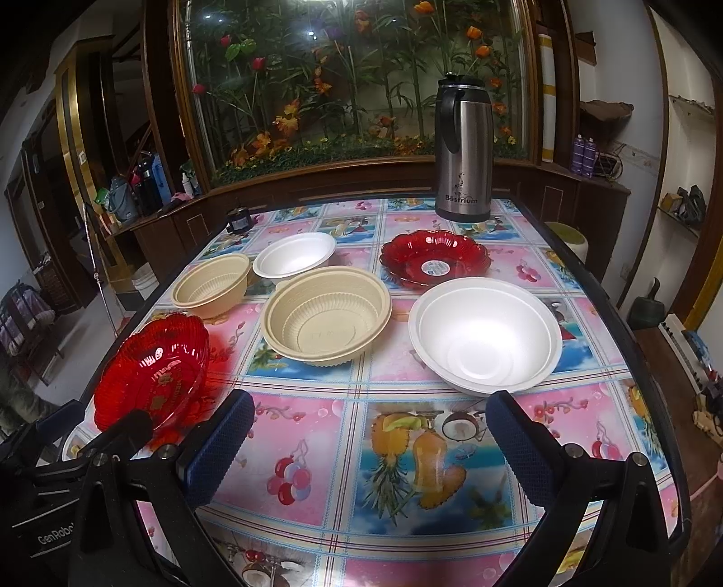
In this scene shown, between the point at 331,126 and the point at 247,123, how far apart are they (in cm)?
45.9

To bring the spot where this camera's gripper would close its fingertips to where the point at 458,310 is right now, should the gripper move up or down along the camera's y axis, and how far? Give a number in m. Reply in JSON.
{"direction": "up", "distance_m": 0.037}

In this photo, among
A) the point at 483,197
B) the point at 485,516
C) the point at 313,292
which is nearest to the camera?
the point at 485,516

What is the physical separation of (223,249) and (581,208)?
5.043ft

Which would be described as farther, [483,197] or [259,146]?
[259,146]

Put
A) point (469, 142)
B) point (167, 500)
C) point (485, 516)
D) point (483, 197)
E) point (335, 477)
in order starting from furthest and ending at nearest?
point (483, 197), point (469, 142), point (335, 477), point (485, 516), point (167, 500)

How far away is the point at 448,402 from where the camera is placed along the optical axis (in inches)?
9.65

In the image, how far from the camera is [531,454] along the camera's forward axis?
0.067 m

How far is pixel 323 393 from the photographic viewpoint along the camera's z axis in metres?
0.269

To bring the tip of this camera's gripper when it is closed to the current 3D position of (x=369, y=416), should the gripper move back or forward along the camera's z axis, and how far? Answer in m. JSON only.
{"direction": "forward", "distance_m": 0.114}

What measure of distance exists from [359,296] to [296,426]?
6.91 inches

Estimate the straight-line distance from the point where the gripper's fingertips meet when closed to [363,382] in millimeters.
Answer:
150

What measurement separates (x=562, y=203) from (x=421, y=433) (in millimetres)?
1448

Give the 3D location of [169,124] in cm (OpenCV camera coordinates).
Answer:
(-119.0, -110.9, 104.6)

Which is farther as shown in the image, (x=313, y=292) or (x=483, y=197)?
(x=483, y=197)

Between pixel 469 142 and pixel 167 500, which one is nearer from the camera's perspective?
pixel 167 500

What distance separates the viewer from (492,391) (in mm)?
191

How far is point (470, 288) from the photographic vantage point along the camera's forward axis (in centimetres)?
29.3

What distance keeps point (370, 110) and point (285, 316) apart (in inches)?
49.34

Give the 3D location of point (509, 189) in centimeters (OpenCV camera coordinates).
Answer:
(72.9, -62.8, 120.7)

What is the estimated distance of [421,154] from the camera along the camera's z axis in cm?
118.8

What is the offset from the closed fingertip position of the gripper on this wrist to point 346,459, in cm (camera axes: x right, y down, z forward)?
(-2.0, 9.0, 8.3)

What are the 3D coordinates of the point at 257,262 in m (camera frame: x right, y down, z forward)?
(-0.173, -0.076, 0.406)

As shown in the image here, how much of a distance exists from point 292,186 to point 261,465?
53.40 inches

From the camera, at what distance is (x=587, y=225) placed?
1089 millimetres

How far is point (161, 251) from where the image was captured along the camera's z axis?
136.7 centimetres

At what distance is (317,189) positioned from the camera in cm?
129.8
